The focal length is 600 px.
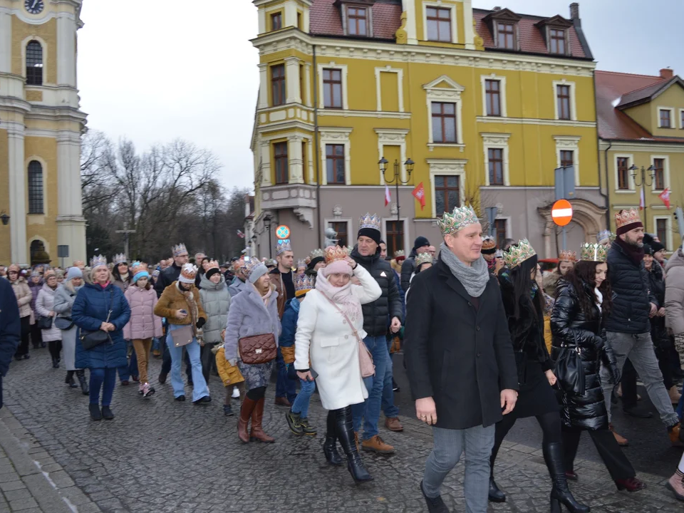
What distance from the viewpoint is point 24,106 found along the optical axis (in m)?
39.7

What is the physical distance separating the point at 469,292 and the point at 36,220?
43.8 metres

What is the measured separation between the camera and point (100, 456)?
6415 millimetres

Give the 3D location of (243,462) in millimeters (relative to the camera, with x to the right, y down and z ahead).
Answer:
(-990, 2063, 6052)

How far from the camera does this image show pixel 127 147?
7000 cm

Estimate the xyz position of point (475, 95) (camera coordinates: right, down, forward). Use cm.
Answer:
(738, -887, 3313)

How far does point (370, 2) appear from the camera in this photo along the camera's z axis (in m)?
31.6

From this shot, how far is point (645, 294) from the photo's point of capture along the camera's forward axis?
5986 mm

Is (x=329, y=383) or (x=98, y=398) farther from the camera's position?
(x=98, y=398)

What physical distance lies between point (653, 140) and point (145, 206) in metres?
46.9

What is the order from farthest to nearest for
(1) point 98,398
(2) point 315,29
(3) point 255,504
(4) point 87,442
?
(2) point 315,29 > (1) point 98,398 > (4) point 87,442 > (3) point 255,504

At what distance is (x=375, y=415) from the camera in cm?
625

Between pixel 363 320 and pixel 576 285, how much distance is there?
7.45 feet

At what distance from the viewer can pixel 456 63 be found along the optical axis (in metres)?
32.7

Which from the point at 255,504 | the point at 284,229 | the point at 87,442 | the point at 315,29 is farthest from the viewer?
the point at 315,29

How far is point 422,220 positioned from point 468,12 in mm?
11798

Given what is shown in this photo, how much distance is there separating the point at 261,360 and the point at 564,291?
10.8ft

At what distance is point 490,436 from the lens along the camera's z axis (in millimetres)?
3910

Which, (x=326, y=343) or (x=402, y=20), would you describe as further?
(x=402, y=20)

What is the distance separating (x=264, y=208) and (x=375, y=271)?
2418cm

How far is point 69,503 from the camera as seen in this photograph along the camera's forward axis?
16.6ft

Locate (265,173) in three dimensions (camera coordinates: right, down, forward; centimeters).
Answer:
(-385, -418, 3033)

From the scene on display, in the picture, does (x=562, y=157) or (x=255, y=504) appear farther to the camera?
(x=562, y=157)
